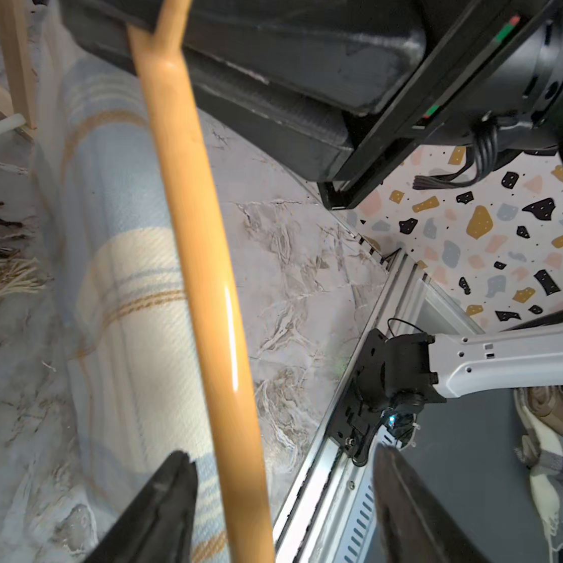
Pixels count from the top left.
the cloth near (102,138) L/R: left
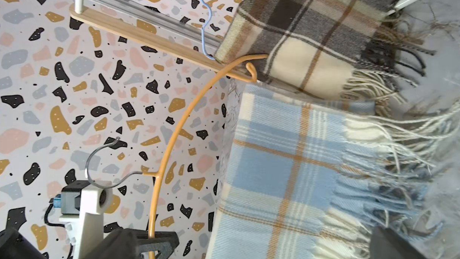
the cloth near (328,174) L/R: right
